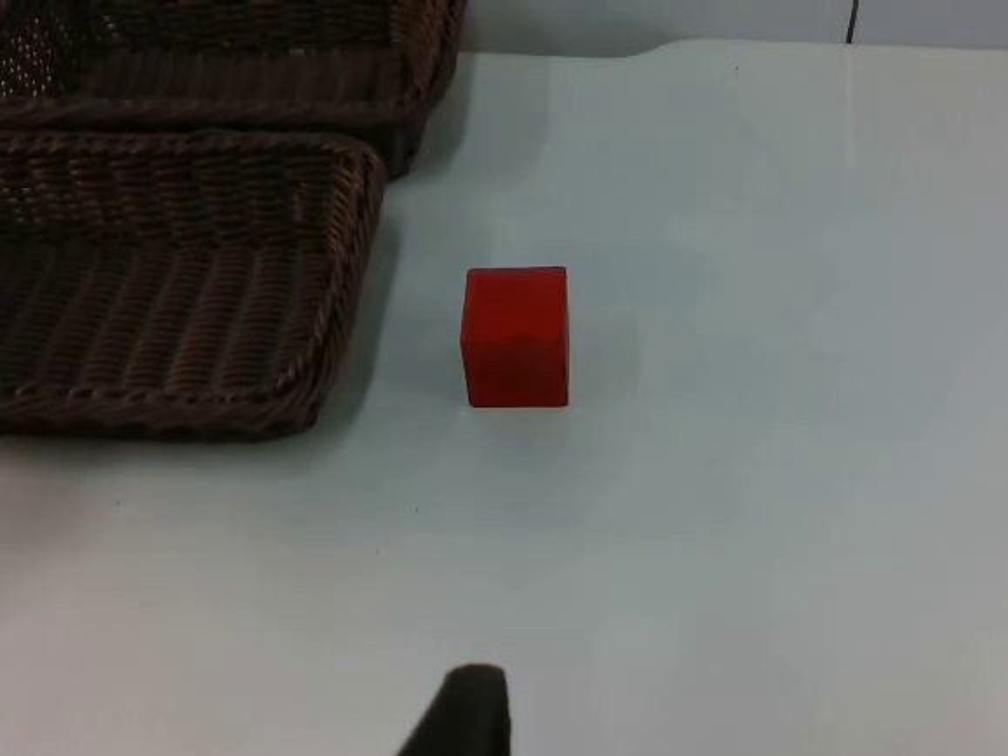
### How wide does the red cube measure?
The estimated width of the red cube is 4.9 centimeters.

